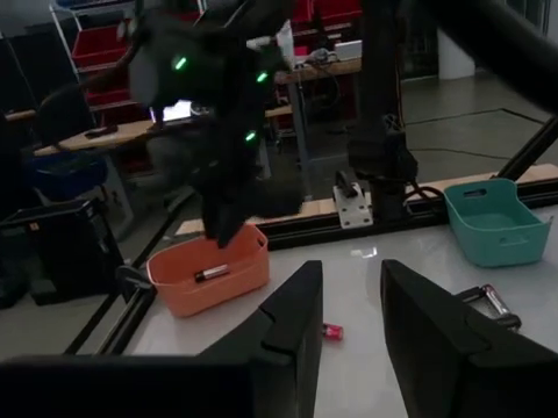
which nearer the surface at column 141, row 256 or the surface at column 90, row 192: surface at column 141, row 256
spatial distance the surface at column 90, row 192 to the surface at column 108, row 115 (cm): 79
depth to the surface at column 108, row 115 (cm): 356
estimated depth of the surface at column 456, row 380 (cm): 6
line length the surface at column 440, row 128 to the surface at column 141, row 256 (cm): 307
